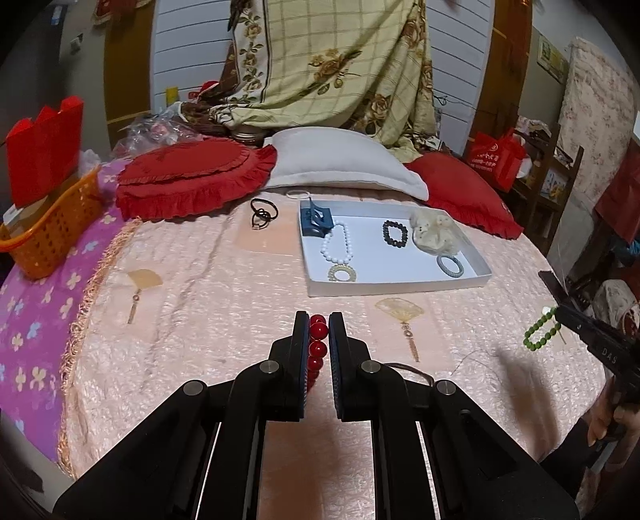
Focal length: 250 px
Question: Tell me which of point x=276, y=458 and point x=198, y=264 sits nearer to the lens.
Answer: point x=276, y=458

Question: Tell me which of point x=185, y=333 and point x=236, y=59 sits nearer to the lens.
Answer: point x=185, y=333

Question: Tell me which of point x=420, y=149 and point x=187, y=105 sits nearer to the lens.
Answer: point x=187, y=105

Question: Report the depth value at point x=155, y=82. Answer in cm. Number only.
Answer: 81.0

